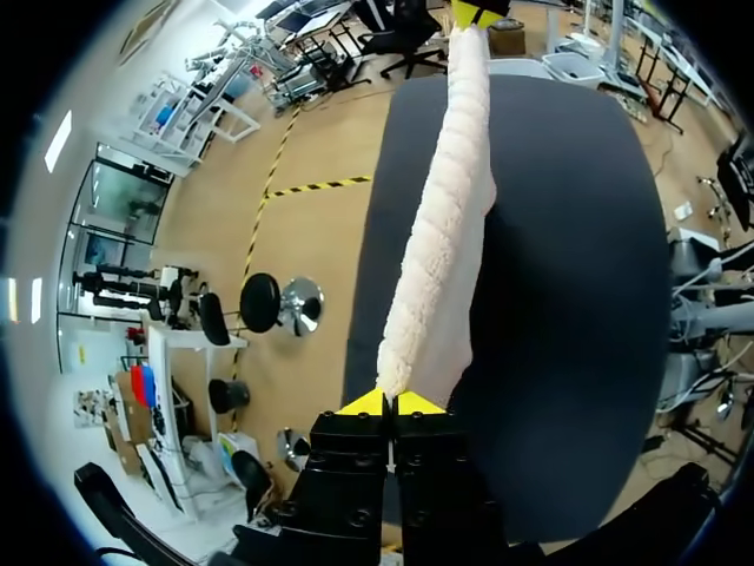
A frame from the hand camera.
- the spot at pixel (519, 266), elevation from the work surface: 0 inches
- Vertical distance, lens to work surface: 17 inches
